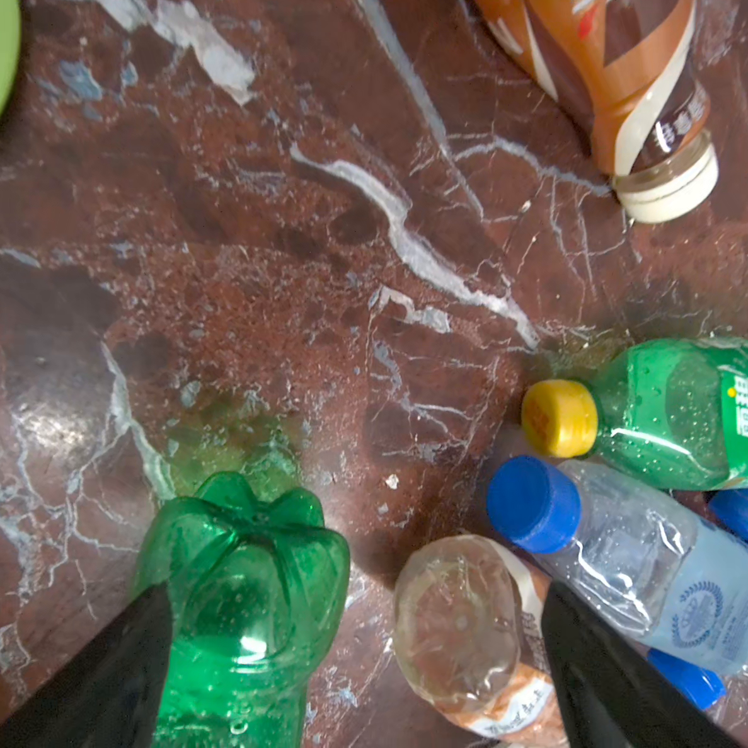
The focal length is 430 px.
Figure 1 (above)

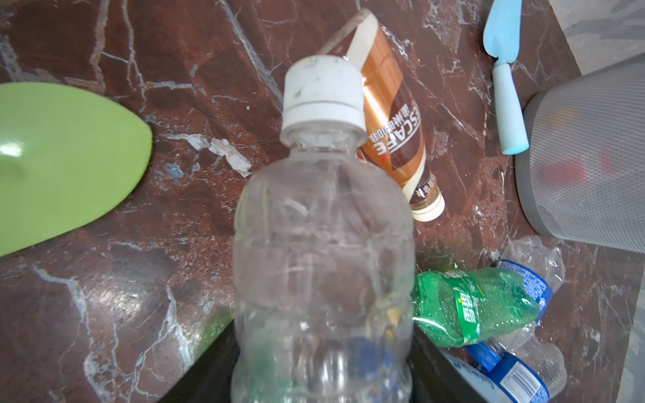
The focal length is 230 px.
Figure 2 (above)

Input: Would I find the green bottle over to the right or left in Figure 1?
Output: right
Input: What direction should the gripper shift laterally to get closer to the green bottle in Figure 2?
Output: right
